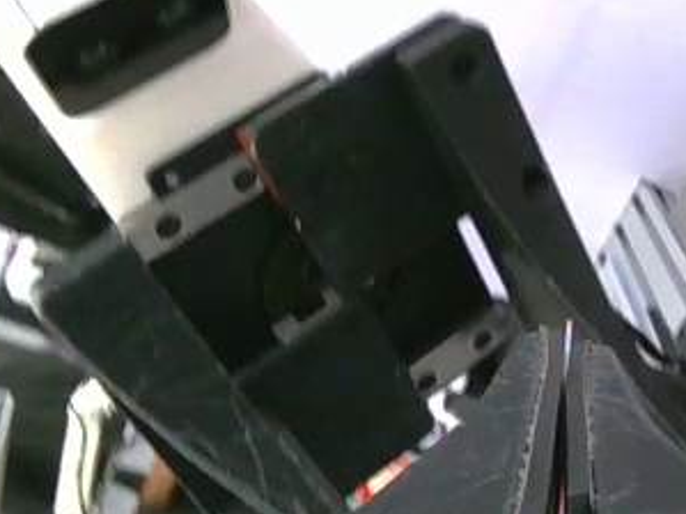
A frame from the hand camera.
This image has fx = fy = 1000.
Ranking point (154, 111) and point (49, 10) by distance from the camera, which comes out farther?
Point (154, 111).
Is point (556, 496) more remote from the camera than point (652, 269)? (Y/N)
N.
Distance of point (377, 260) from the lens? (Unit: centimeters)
Approximately 25.1 cm.
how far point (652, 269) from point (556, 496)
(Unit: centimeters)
Approximately 64.1 cm.
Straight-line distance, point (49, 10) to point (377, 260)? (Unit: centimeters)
Approximately 9.2 cm.
